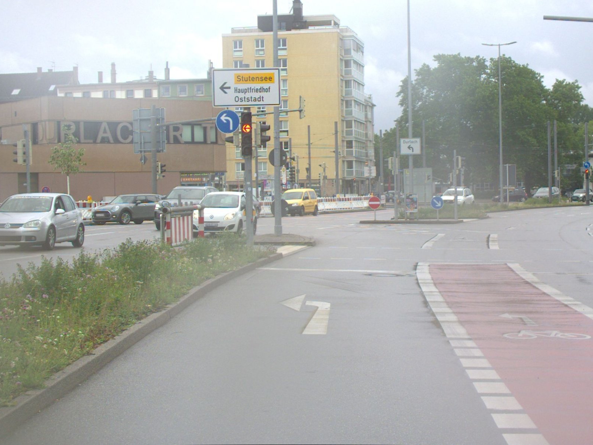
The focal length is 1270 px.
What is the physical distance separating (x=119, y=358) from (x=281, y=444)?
3.64 metres

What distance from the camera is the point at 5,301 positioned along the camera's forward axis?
42.8ft

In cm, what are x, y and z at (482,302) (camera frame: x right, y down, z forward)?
(255, 109, 1747)

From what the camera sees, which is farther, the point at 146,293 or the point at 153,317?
the point at 146,293

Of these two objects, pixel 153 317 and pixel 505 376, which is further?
pixel 153 317

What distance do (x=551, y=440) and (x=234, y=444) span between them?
1.93 metres

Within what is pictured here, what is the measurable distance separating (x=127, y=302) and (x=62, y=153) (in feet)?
214

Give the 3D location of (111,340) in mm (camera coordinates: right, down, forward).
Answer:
(-1704, 1076, 11647)

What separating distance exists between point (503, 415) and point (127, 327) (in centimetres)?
504

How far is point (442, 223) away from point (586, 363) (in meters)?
47.5

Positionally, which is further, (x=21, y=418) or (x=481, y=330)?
(x=481, y=330)

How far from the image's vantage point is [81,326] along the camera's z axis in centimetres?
1232

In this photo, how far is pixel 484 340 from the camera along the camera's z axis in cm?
1300

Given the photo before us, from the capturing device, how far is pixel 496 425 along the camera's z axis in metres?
8.41

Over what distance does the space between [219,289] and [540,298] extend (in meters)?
4.58

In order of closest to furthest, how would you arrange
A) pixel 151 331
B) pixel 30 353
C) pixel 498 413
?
1. pixel 498 413
2. pixel 30 353
3. pixel 151 331

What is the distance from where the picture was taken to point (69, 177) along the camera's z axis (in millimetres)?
78257

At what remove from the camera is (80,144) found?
70.9 meters

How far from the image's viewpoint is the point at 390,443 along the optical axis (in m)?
7.77

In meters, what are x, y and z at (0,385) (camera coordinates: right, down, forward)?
(-1.98, 1.08, 8.46)

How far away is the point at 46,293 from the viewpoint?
1402 cm

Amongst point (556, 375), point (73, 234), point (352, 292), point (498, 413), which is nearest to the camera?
point (498, 413)

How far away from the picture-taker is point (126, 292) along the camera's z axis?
14568 millimetres
